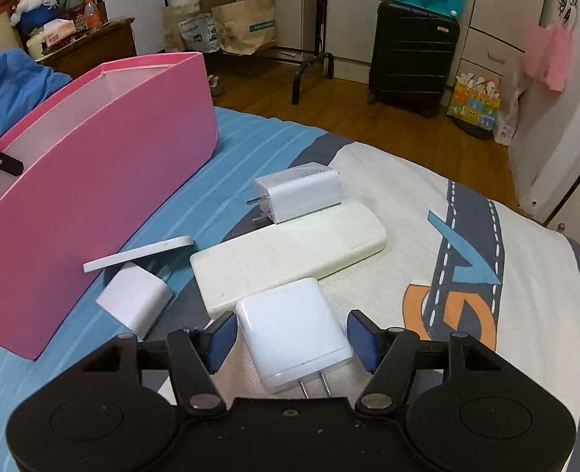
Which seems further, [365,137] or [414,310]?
[365,137]

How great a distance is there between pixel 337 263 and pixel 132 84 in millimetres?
321

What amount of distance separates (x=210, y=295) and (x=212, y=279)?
12 millimetres

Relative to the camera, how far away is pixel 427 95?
111.5cm

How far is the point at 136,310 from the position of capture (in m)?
0.164

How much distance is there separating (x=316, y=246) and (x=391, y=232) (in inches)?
2.58

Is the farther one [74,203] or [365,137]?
[365,137]

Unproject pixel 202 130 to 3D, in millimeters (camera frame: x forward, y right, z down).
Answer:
(255, -83, -101)

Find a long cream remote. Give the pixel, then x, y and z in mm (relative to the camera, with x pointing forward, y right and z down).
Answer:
[290, 257], at (192, 0, 14)

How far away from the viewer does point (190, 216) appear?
0.763 ft

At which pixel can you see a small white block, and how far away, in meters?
(136, 297), 0.170 meters

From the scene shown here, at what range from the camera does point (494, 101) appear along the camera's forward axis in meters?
1.044

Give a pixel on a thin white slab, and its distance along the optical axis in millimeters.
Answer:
(138, 253), 177 millimeters

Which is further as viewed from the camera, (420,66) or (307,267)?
(420,66)

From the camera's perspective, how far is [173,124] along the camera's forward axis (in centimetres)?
22.0

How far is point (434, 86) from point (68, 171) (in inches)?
53.84

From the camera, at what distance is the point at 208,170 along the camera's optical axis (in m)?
0.273

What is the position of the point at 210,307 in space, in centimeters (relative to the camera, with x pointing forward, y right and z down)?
(16.9, -4.9, 4.3)

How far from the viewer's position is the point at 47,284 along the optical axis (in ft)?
0.506

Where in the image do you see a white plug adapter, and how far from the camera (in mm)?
(294, 327), 149 mm

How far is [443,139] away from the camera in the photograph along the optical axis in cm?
111.3
